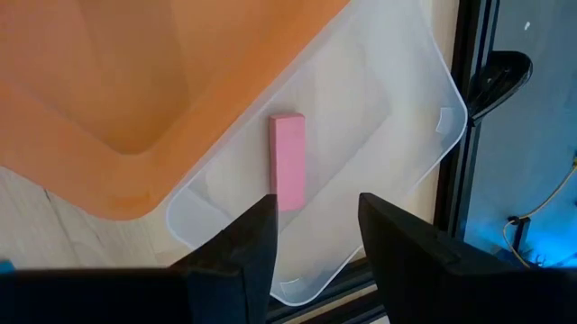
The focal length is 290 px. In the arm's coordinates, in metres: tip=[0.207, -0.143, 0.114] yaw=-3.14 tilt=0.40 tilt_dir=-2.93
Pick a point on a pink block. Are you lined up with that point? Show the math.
Pink block: pixel (288, 161)
Going straight down, the gripper lands at: (240, 144)
Error right in the picture ≈ 0.034 m
Error up in the picture ≈ -0.013 m
Picture right, in the arm's axes = (cos(yaw), sin(yaw)) = (cos(-3.14), sin(-3.14)) = (-1.000, -0.002)
Picture up, in the arm's axes = (-sin(yaw), cos(yaw)) = (0.002, -1.000)
Move = error right * picture right + error up * picture up = 0.034 * (-1.000, -0.002) + (-0.013) * (0.002, -1.000) = (-0.034, 0.013) m
Target = tip + move = (0.207, -0.143) + (-0.034, 0.013) = (0.173, -0.130) m
Length of the move = sqrt((-0.034)^2 + 0.013^2) = 0.036 m
Lined up (within 0.02 m)? 0.036 >= 0.02, so no
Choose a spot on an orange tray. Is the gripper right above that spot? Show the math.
Orange tray: pixel (117, 81)
Going straight down, the gripper lands at: (240, 144)
Error right in the picture ≈ -0.074 m
Error up in the picture ≈ 0.045 m
Picture right, in the arm's axes = (cos(yaw), sin(yaw)) = (cos(-3.14), sin(-3.14)) = (-1.000, -0.002)
Picture up, in the arm's axes = (-sin(yaw), cos(yaw)) = (0.002, -1.000)
Move = error right * picture right + error up * picture up = -0.074 * (-1.000, -0.002) + 0.045 * (0.002, -1.000) = (0.074, -0.045) m
Target = tip + move = (0.207, -0.143) + (0.074, -0.045) = (0.281, -0.188) m
Length of the move = sqrt(0.074^2 + (-0.045)^2) = 0.087 m
Lined up (within 0.02 m)? 0.087 >= 0.02, so no
